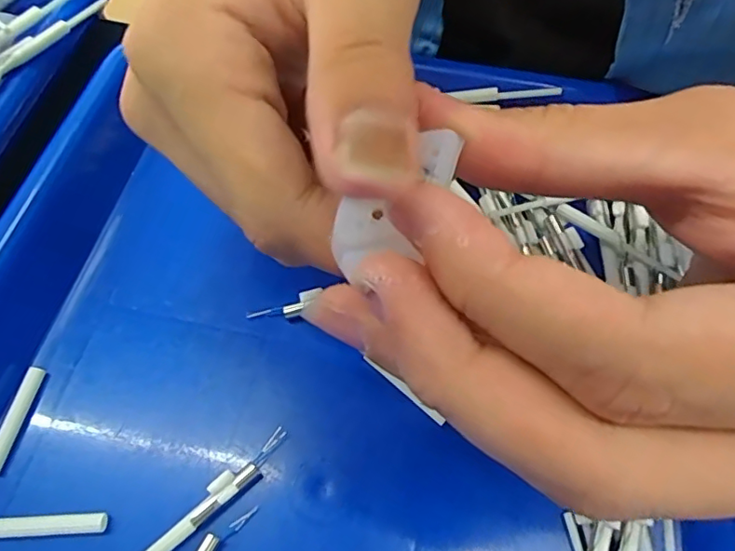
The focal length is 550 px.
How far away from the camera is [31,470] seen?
0.168 metres

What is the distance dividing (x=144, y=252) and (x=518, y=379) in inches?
6.24

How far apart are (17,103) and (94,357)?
0.341 feet

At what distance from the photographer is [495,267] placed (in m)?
0.088

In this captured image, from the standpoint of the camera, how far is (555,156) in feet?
0.354

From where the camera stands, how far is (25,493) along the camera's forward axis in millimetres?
164

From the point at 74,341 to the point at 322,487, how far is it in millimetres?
100

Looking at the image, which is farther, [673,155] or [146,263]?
[146,263]

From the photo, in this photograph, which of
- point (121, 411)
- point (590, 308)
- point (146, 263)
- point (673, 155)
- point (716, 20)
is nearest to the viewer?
point (590, 308)

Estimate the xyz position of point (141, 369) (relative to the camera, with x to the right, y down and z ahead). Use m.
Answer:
(-0.077, 0.032, 0.185)

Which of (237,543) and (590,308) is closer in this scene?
(590,308)

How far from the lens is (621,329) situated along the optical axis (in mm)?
82

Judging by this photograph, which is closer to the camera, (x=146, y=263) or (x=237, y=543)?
(x=237, y=543)

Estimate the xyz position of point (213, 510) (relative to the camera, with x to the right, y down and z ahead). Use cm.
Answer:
(-4.5, 6.9, 16.0)

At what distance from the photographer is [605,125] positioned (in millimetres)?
110

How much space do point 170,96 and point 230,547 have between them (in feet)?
0.411

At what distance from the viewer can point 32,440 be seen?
17.2cm

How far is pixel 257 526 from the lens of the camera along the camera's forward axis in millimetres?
161

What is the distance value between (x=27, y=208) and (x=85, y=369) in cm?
5.9

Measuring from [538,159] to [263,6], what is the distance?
0.067 m

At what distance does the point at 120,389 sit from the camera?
0.181 m

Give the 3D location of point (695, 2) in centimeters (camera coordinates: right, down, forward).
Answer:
(8.6, -7.2, 14.7)

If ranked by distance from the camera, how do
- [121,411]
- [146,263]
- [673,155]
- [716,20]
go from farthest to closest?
[146,263] > [121,411] > [716,20] > [673,155]
